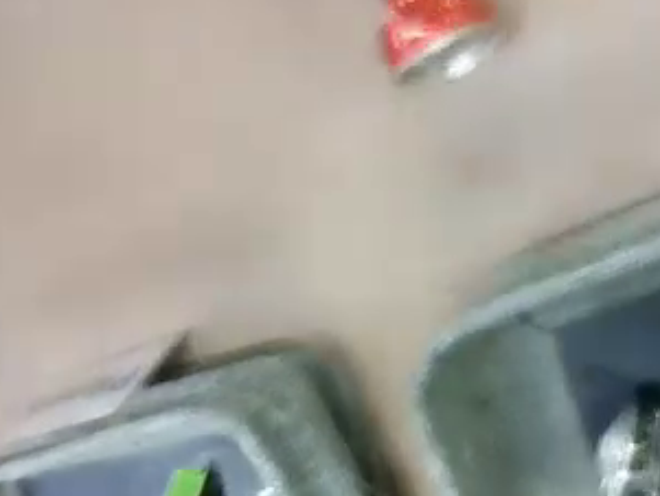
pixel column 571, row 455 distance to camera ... 0.348 m
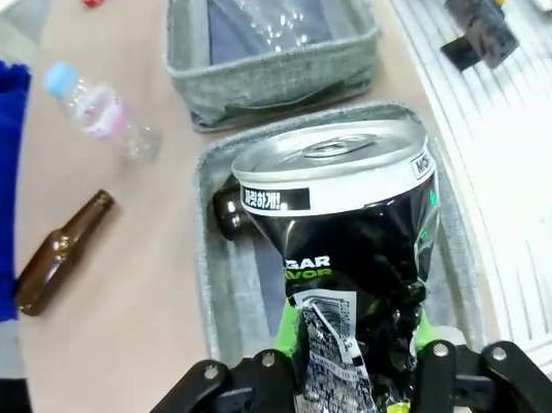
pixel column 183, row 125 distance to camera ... 0.435 m
